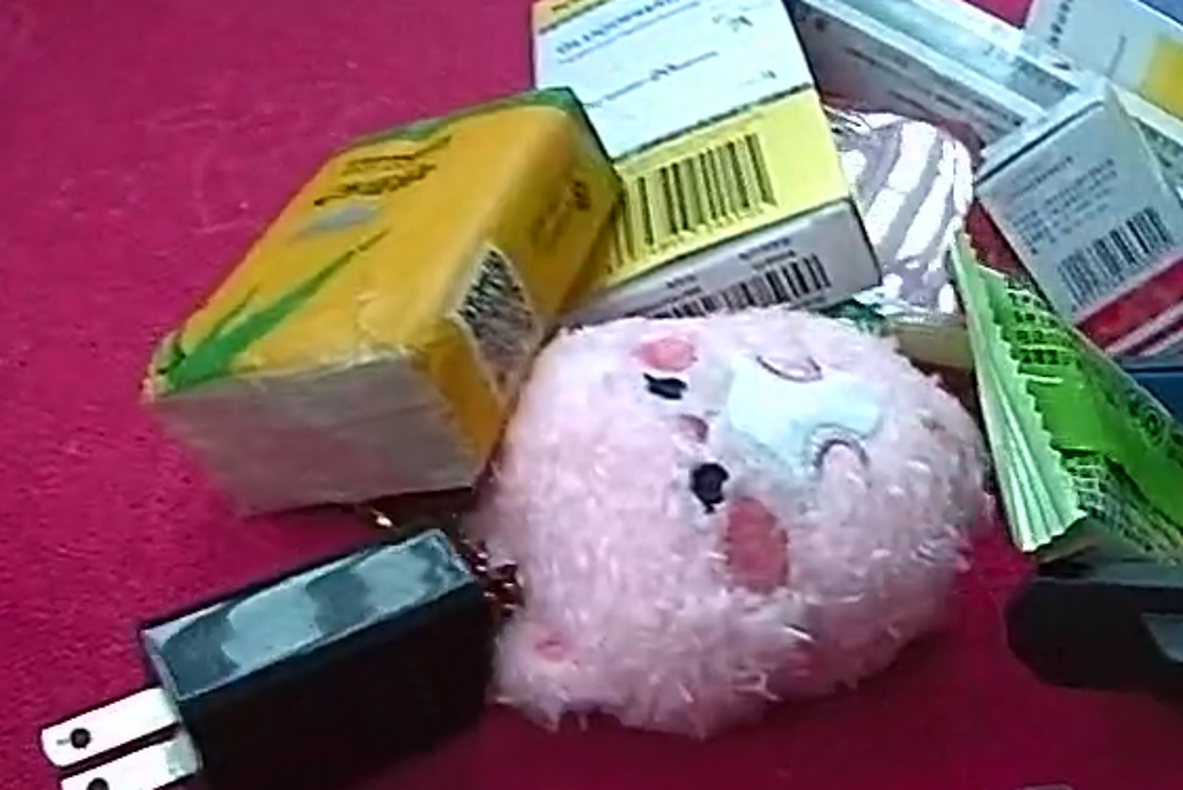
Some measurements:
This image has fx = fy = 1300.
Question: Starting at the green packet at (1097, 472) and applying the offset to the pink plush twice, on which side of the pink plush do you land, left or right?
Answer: left

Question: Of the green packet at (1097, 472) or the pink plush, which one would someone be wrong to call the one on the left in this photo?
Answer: the green packet

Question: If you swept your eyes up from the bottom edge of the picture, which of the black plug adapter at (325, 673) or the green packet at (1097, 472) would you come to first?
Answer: the black plug adapter

